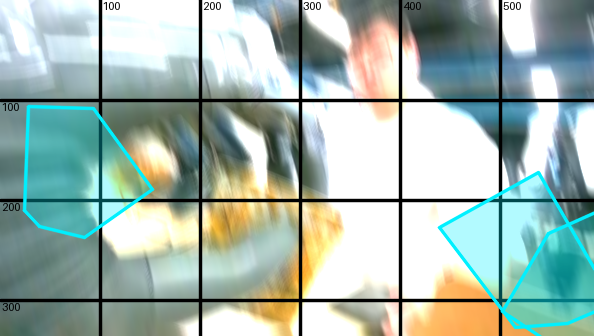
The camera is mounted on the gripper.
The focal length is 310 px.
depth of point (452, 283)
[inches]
5.5

